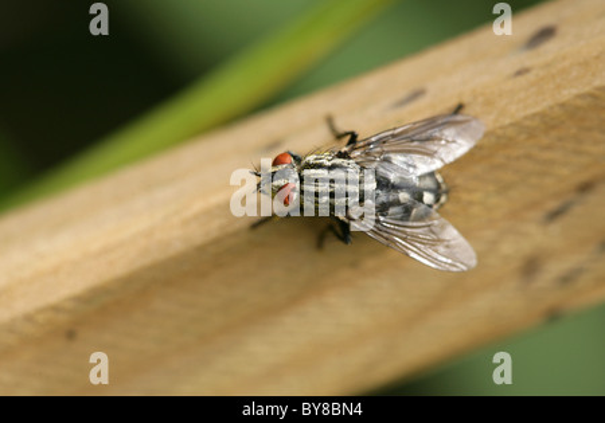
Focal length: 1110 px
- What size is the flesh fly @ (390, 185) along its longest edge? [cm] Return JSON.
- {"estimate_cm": 1.2}
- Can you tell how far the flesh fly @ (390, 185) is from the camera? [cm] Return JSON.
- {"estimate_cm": 7.1}
